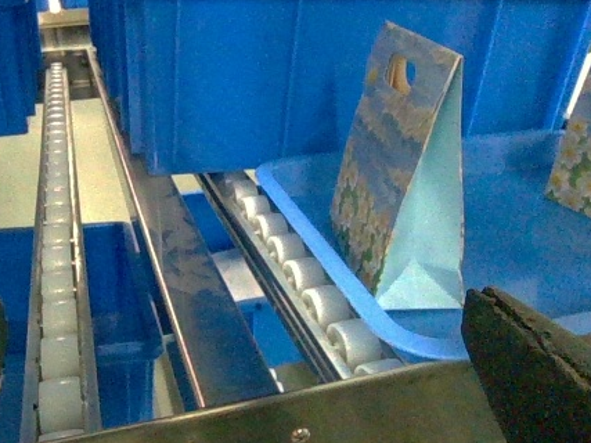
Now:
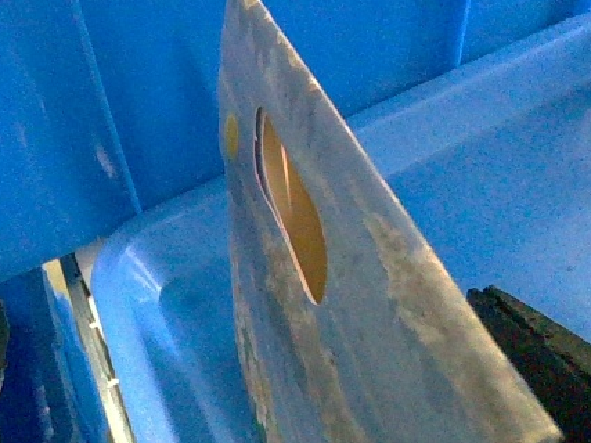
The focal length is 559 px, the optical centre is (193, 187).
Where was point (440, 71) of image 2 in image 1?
hidden
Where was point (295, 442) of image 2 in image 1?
[374, 192]
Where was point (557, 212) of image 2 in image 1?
[509, 203]
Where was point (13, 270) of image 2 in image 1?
[212, 167]
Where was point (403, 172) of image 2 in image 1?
hidden
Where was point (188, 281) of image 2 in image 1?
[303, 195]
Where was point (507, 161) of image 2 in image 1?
[487, 183]
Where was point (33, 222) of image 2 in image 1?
[233, 141]
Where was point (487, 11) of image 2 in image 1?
[488, 110]
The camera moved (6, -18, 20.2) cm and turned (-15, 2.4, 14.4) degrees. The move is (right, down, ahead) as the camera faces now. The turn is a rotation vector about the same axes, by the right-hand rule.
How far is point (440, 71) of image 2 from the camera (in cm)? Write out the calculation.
Same point in image 1: hidden, so can't triangulate
Depth by eye ≈ 30.7 cm
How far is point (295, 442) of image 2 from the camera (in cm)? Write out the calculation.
Same point in image 1: (374, 192)
Lens distortion: small
Corrected for the turn = (374, 192) rotated by (15, -2.4, -14.4) degrees = (332, 0)
Disparity in y = 0 − 442 = -442 px
Pixels from centre = 0 − 187 = -187 px
Depth = (focal length × move down − pixels from centre × move ahead) ÷ disparity = (559 × (-18) − (-187) × 20.2) ÷ (-442) = (-10062 − (-3777.4)) ÷ (-442) = -6284.6 ÷ (-442) = 14.2 cm
